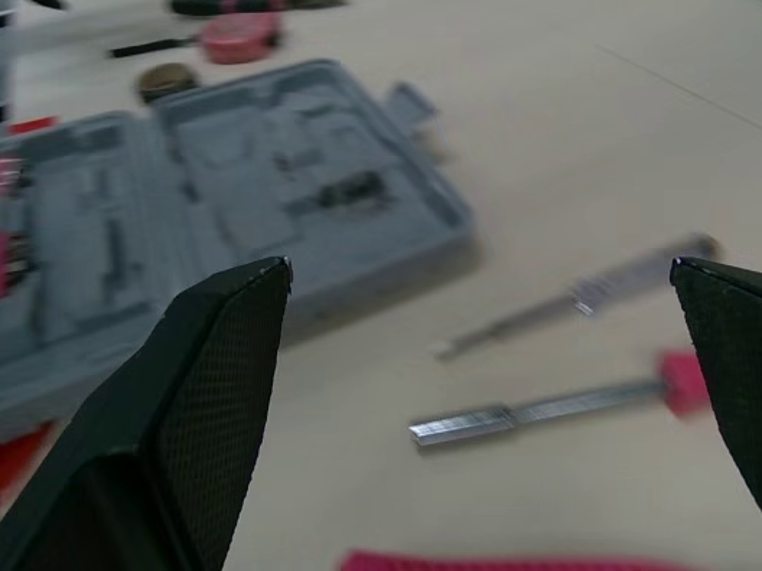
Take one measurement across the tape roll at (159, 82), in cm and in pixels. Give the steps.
Physical size ≈ 3.8 cm
Endpoints: (138, 90), (191, 71)
Size in the image = √((191 - 138)² + (90 - 71)²) = 56 px
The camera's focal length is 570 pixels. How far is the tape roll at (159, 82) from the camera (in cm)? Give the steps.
Distance from the camera = focal length · physical size / size in the image = 570 · 3.8 / 56 = 38.7 cm
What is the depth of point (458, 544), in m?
0.16
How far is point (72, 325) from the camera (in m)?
0.23
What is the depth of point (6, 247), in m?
0.26
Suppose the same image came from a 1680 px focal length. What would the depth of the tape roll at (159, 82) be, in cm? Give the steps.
Distance from the camera = focal length · physical size / size in the image = 1680 · 3.8 / 56 = 114.0 cm
